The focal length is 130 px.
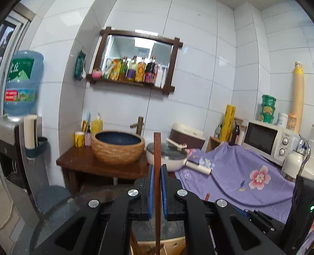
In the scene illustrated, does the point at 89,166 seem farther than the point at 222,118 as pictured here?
No

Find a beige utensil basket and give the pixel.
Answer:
[173, 246]

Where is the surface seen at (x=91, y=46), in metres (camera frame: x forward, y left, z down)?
(0.825, 0.559, -0.702)

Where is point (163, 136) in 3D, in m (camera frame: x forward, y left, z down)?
(1.203, -0.056, 0.088)

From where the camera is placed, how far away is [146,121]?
3.774 ft

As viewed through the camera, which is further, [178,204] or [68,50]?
[68,50]

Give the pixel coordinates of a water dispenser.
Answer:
[23, 82]

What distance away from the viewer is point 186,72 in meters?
1.124

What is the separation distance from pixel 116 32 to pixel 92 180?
130.9 centimetres

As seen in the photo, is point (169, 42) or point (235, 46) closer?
point (169, 42)

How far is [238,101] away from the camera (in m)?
1.134

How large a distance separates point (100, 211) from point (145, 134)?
43.88 inches

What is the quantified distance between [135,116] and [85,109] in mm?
469

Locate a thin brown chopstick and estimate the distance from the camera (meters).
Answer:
[157, 149], 0.112 meters

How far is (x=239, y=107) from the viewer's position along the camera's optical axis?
112.1cm

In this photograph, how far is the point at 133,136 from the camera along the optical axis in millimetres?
1005

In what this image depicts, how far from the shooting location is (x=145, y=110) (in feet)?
3.711

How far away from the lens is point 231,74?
1.198 meters

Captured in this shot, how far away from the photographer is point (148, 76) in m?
0.958

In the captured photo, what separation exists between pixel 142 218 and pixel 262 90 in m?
1.352

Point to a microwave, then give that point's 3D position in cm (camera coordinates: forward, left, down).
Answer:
(266, 138), at (68.3, -81.0, 6.6)
